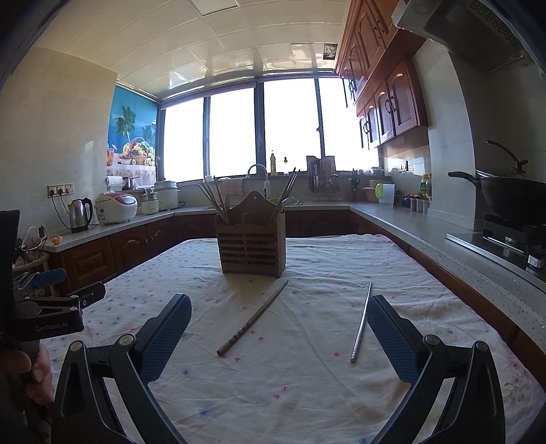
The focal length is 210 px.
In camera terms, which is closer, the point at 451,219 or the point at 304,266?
the point at 304,266

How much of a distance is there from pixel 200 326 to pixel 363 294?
279 millimetres

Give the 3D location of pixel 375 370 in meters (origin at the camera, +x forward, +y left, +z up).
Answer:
(0.175, -0.107, -0.147)

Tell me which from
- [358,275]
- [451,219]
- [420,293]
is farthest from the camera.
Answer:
[451,219]

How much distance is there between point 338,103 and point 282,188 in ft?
3.897

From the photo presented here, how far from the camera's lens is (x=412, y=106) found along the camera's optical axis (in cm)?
76.8

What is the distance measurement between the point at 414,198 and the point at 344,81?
1503 millimetres

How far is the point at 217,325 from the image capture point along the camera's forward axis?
280 mm

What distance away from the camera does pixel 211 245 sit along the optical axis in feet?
2.378

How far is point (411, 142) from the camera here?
1129 millimetres

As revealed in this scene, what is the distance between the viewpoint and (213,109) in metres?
2.155

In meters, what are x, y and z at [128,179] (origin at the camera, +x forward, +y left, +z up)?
(1.671, 1.492, 0.548)

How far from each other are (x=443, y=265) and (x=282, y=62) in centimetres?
236.5

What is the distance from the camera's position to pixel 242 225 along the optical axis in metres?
0.449

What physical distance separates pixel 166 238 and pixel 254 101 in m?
1.771

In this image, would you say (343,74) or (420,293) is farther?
(343,74)

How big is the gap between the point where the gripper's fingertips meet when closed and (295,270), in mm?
362

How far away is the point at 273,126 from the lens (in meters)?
2.110

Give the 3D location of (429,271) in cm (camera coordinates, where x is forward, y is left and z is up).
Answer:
(41.4, -37.3, -9.1)

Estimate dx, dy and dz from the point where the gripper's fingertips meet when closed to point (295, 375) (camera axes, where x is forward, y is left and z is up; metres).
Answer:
(0.058, -0.018, -0.113)

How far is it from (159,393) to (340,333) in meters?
0.235

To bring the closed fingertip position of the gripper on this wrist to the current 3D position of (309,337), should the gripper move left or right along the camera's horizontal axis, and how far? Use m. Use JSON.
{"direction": "right", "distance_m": 0.040}

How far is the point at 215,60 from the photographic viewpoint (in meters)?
1.531

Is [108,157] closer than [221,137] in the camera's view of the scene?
Yes

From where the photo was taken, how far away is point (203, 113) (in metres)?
2.155

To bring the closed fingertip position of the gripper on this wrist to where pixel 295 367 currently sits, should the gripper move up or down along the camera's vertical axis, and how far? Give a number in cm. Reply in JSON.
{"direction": "down", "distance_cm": 11.0}

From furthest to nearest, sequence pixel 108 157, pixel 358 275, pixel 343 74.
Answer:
pixel 343 74 → pixel 108 157 → pixel 358 275
